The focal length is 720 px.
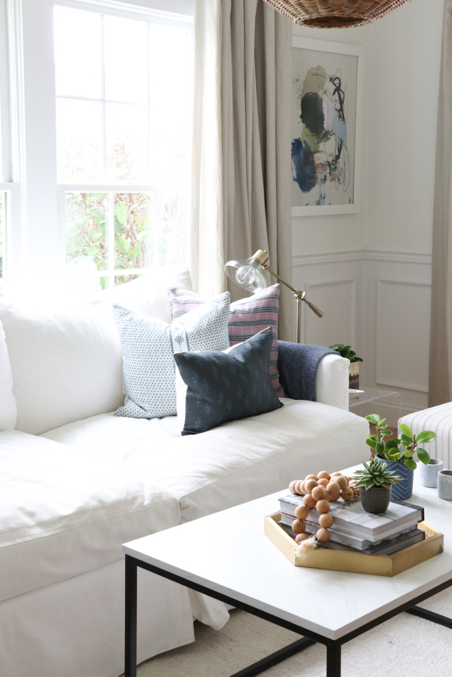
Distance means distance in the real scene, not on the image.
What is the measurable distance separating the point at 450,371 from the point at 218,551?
117 inches

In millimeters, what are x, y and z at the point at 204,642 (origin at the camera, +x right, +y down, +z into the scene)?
(-62, 863, 2039)

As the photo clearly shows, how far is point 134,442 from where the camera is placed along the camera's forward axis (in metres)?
2.32

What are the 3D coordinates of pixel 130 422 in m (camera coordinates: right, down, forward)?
(-0.33, 0.30, 2.52)

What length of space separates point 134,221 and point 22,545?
2.06m

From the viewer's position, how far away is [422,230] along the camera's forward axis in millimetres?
4352

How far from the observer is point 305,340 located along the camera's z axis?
425 centimetres

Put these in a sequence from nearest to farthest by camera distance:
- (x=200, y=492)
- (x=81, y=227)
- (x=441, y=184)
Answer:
1. (x=200, y=492)
2. (x=81, y=227)
3. (x=441, y=184)

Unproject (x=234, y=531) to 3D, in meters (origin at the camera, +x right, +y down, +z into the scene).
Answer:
(0.02, 0.41, 1.54)

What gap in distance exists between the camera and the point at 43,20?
285cm

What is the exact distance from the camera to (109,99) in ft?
10.7

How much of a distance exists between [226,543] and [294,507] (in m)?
0.16

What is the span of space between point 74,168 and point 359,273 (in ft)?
7.00

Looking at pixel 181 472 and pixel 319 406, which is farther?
pixel 319 406

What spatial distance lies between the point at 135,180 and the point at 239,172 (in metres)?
0.51

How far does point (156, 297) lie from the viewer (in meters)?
2.91

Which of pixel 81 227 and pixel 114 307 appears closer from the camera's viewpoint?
pixel 114 307

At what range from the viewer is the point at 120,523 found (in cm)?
183

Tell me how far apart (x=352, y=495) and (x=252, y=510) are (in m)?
0.26

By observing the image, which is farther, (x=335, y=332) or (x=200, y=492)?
(x=335, y=332)

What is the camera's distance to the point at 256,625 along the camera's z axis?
2135 mm

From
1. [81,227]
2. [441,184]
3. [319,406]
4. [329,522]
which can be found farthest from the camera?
[441,184]

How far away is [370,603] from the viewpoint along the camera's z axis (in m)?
1.23
